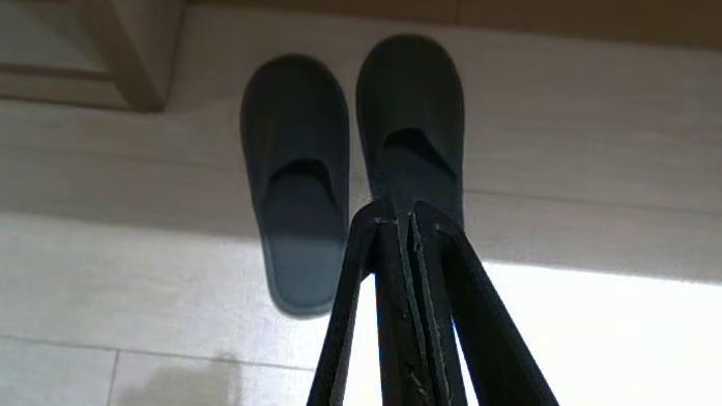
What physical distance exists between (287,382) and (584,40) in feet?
1.592

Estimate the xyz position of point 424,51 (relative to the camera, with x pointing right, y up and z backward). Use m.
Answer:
(0.066, 0.158, -0.709)

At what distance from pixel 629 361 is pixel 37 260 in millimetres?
588

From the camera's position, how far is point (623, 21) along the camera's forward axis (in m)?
0.755

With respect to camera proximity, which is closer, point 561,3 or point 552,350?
point 552,350

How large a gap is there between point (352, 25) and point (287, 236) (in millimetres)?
253

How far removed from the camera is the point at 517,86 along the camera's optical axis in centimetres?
72.8

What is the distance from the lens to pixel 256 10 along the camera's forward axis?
29.48 inches

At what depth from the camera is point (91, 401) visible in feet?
2.005

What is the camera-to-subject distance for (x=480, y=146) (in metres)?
0.706

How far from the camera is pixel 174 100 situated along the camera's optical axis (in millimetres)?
713

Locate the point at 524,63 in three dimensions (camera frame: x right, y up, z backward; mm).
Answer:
(177, 150, -736)

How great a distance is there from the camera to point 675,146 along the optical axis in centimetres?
71.0

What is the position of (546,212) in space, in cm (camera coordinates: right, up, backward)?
(18.9, -1.0, -68.4)

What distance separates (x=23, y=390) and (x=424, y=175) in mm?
437

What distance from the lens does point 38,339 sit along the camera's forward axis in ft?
2.064

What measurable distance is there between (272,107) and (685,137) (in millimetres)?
434

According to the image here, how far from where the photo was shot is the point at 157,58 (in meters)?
0.665

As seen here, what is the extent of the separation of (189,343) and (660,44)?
23.41 inches
